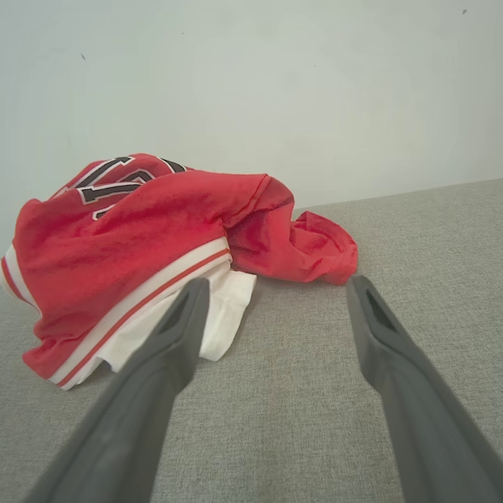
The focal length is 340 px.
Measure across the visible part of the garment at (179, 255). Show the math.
Real size ≈ 26.8 cm
Edge pixels: (5, 290), (338, 225)
Size in pixels = sqrt((338 - 5)^2 + (290 - 225)^2) = 339 px
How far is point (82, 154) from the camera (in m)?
0.603
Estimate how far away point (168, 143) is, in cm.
59.1
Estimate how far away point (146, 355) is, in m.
0.079
